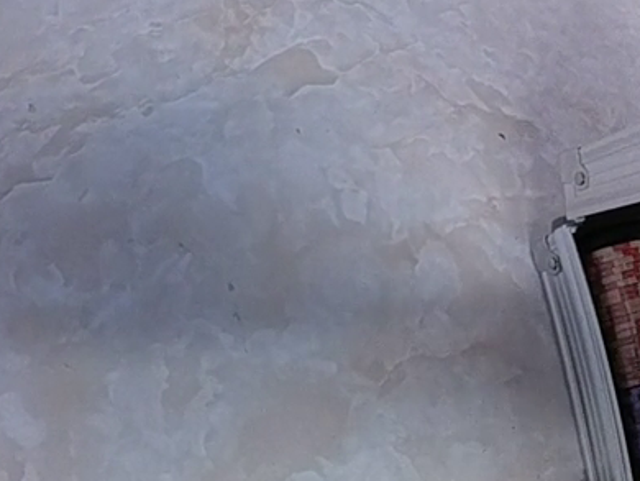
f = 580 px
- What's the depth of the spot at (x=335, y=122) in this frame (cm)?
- About 28.7 cm from the camera.
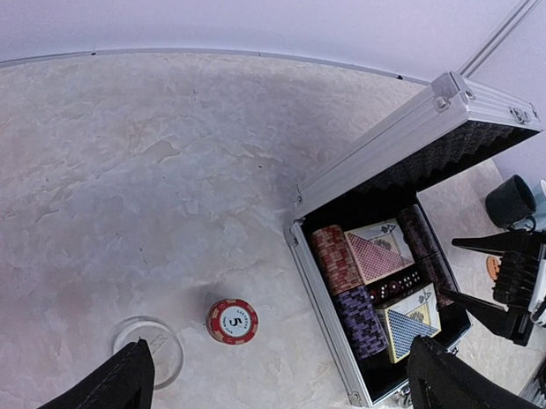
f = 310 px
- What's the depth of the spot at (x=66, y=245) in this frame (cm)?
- About 24.9 cm from the camera.
